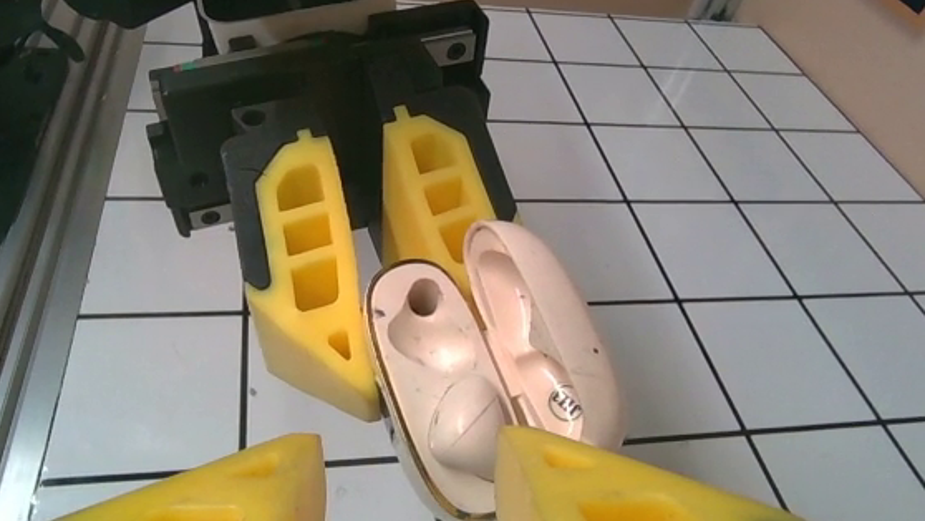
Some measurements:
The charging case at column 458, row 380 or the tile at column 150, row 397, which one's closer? the charging case
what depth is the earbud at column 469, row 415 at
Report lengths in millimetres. 118 millimetres
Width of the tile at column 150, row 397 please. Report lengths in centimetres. 9.5 centimetres
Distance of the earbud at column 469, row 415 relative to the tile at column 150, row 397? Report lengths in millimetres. 291 millimetres
